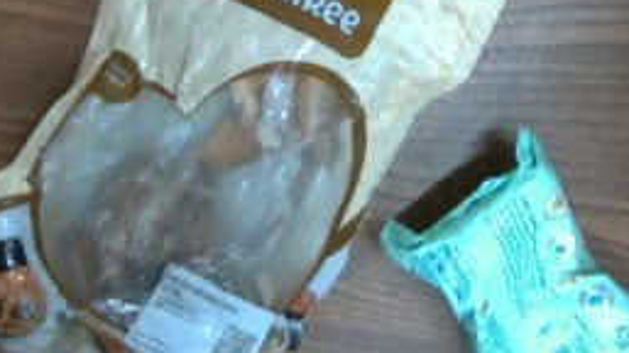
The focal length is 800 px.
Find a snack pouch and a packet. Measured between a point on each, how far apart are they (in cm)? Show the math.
Snack pouch: at (297, 18), depth ≈ 30.7 cm
Packet: at (569, 341), depth ≈ 31.2 cm
Gap in the image plane ≈ 16.6 cm
Depth gap = 31.2 - 30.7 = 0.5 cm
Straight-line distance = √(gap in the image plane² + depth gap²) = √(16.6² + 0.5²) = 16.6 cm
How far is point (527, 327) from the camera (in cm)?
31.0
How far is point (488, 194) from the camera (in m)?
0.30
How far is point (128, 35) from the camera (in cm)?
32.5
